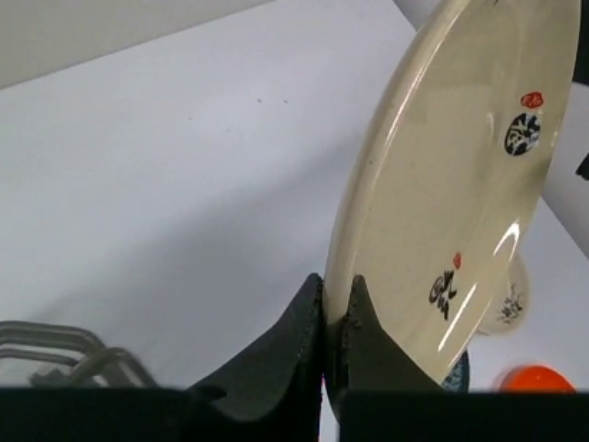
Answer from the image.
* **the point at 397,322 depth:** 0.18 metres
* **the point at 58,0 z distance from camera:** 0.42 metres
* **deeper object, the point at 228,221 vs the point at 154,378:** the point at 228,221
